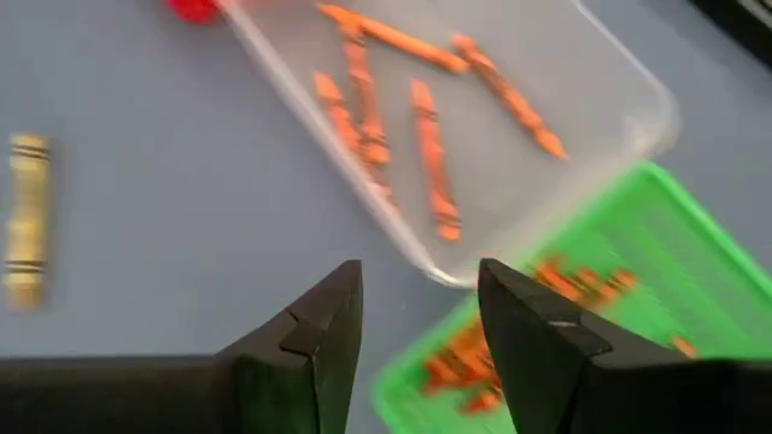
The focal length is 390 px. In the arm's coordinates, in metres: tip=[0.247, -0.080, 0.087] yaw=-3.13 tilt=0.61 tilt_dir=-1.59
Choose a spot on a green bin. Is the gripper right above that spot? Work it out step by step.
Green bin: at (647, 263)
Where the gripper would land: (402, 299)
Error right in the image ≈ 0.122 m
Error up in the image ≈ 0.018 m
Image right, in the arm's axes = (cos(yaw), sin(yaw)) = (cos(-3.13), sin(-3.13)) = (-1.000, -0.012)
Image up, in the arm's axes = (-sin(yaw), cos(yaw)) = (0.012, -1.000)
Move = error right × image right + error up × image up = 0.122 × (-1.000, -0.012) + 0.018 × (0.012, -1.000) = (-0.122, -0.019) m
Target = tip + move = (0.247, -0.080) + (-0.122, -0.019) = (0.125, -0.099) m
Distance to move = √((-0.122)² + (-0.019)²) = 0.123 m
Lined up (within 0.02 m)? 0.123 ≥ 0.02, so no
